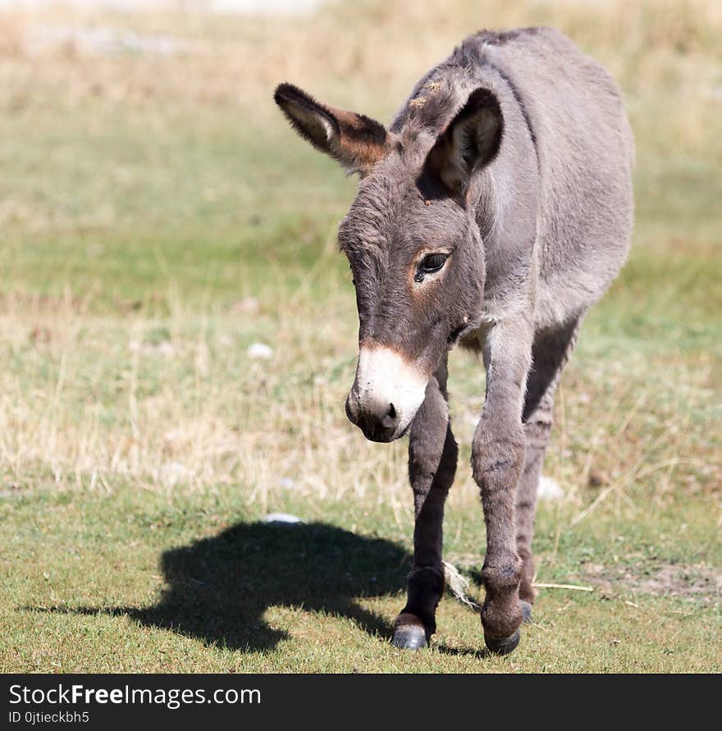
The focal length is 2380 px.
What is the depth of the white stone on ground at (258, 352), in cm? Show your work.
Edges: (246, 350), (273, 352)
Physical size ≈ 25.2 cm
Size in the image = √((273 - 246)² + (352 - 350)²) = 27 px
Depth = focal length · physical size / size in the image = 2380 · 25.2 / 27 = 2221.3 cm
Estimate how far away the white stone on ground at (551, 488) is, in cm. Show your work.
Edges: (537, 489), (563, 489)
Physical size ≈ 20.1 cm
Size in the image = 563 - 537 = 26 px
Depth = focal length · physical size / size in the image = 2380 · 20.1 / 26 = 1839.9 cm
